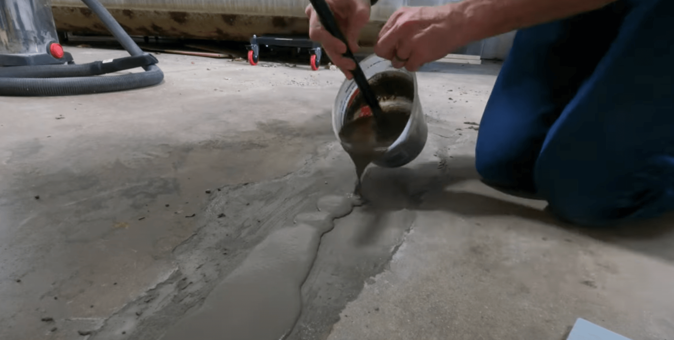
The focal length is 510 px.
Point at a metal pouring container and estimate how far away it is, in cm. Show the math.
Location: (413, 125)
Endpoints: (361, 61), (417, 154)
Size in the image = sqrt((417 - 361)^2 + (154 - 61)^2) = 109 px
Physical size: about 19.8 cm
Depth = focal length * physical size / size in the image = 510 * 19.8 / 109 = 92.6 cm
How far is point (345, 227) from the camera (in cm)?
82.5
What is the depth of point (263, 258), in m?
0.76
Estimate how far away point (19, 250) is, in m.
0.76
